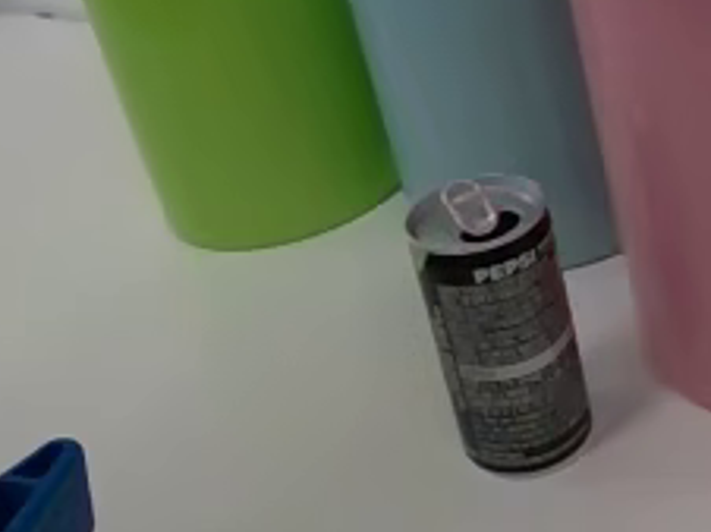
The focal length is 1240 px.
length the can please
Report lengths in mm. That's around 113 millimeters.
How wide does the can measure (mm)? I'd say 50 millimeters.
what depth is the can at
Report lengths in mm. About 439 millimeters from the camera.
